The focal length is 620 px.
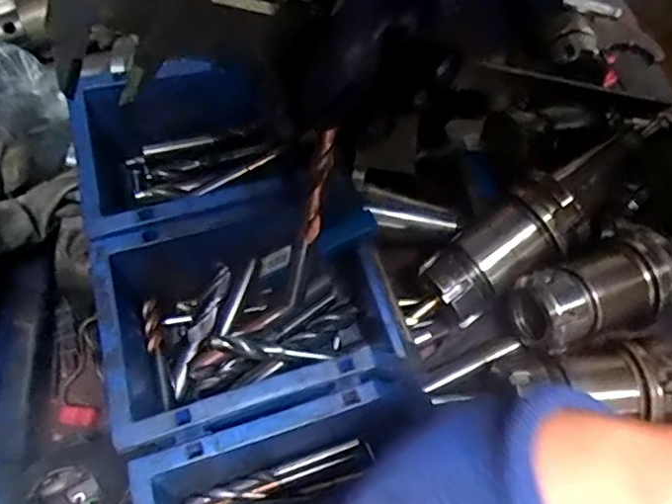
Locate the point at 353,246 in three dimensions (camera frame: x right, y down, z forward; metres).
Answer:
(0.010, -0.003, 0.349)

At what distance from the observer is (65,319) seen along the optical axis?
0.42m

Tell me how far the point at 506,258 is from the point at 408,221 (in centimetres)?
7.3

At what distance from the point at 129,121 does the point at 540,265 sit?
0.27 m

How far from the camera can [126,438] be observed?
265 millimetres

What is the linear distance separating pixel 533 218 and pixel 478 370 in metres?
0.10

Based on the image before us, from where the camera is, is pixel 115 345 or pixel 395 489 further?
pixel 115 345

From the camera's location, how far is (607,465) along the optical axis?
17.5 centimetres

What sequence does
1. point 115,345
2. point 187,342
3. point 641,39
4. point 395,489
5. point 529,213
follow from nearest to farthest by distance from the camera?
point 395,489
point 115,345
point 187,342
point 529,213
point 641,39

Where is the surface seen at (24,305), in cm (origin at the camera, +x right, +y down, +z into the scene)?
(-19.5, 3.4, 39.2)

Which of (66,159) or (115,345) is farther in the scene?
(66,159)

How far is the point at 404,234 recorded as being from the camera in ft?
1.39

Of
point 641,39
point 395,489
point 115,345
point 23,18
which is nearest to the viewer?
point 395,489

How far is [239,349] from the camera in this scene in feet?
1.07

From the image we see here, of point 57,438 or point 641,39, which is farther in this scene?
point 641,39

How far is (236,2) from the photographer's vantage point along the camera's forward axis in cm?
22.9

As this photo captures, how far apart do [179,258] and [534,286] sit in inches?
8.10

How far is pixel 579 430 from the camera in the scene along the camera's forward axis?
0.605ft

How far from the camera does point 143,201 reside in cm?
38.1

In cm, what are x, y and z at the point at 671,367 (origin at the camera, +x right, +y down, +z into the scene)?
(19.3, 6.6, 35.0)

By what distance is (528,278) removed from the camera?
370 mm

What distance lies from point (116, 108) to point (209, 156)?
0.200ft

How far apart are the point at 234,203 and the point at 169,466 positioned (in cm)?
13.0
